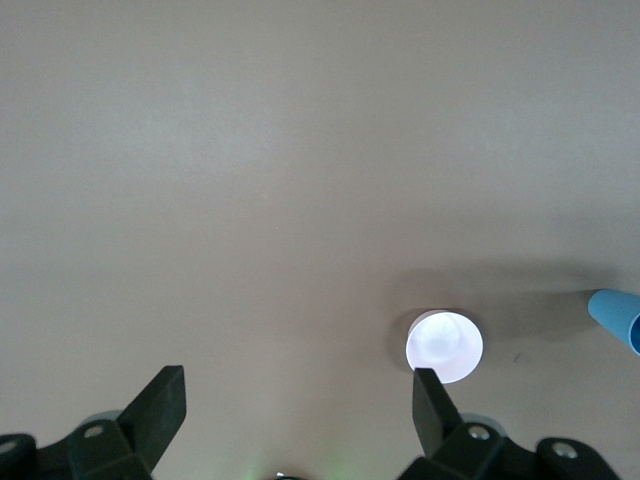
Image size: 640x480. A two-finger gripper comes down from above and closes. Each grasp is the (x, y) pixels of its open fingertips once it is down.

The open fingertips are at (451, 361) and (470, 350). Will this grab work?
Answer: No

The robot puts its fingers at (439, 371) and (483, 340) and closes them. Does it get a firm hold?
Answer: Yes

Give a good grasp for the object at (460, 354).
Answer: [[444, 338], [492, 334]]

